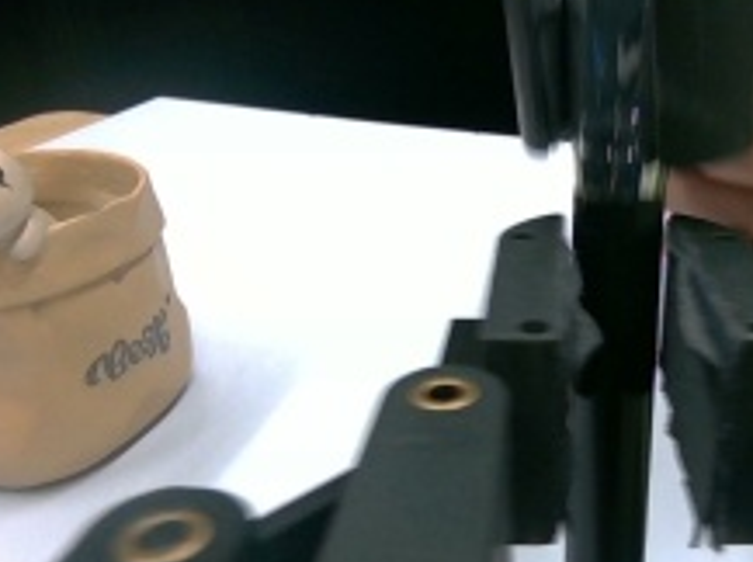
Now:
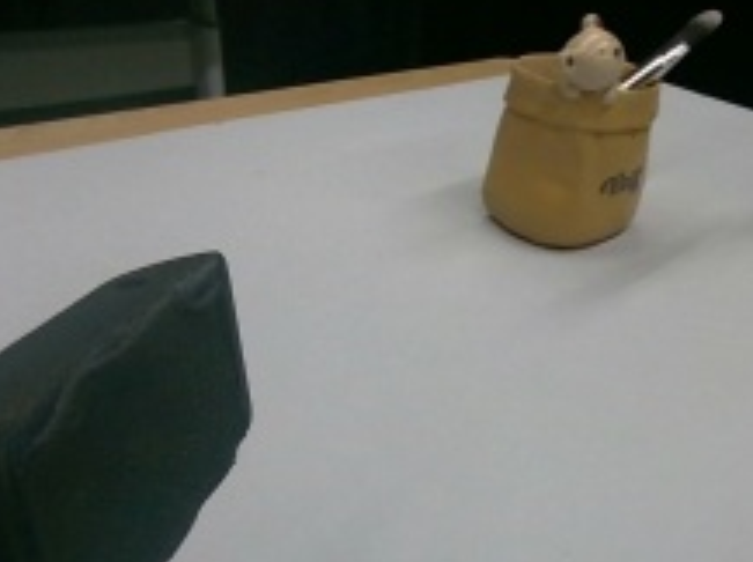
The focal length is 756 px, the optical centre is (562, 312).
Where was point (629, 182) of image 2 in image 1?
[146, 344]
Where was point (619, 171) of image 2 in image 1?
[113, 341]
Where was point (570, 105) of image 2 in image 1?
out of view
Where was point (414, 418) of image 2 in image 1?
out of view
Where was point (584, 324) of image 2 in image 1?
out of view
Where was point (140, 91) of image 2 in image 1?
out of view
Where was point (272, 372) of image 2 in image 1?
out of view
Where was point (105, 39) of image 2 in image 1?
out of view
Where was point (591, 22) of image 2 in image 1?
out of view
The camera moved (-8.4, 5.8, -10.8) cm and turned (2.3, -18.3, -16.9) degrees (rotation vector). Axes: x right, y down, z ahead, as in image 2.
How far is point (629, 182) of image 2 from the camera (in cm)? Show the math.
In image 1: (146, 344)
Lens distortion: small
Without the rotation = (146, 344) rotated by (-2.3, 18.3, 16.9) degrees = (422, 293)
Disparity in x = 422 − 629 = -207 px
Pixels from centre = 422 − 562 = -140 px
Depth = (focal length × move right − pixels from centre × move ahead) / disparity = (756 × (-8.4) − (-140) × (-10.8)) / (-207) = (-6350.4 − 1512) / (-207) = -7862.4 / (-207) = 38.0 cm
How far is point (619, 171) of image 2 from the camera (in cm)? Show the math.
In image 1: (113, 341)
Lens distortion: small
Without the rotation = (113, 341) rotated by (-2.3, 18.3, 16.9) degrees = (398, 283)
Disparity in x = 398 − 619 = -221 px
Pixels from centre = 398 − 562 = -164 px
Depth = (focal length × move right − pixels from centre × move ahead) / disparity = (756 × (-8.4) − (-164) × (-10.8)) / (-221) = (-6350.4 − 1771.2) / (-221) = -8121.6 / (-221) = 36.7 cm
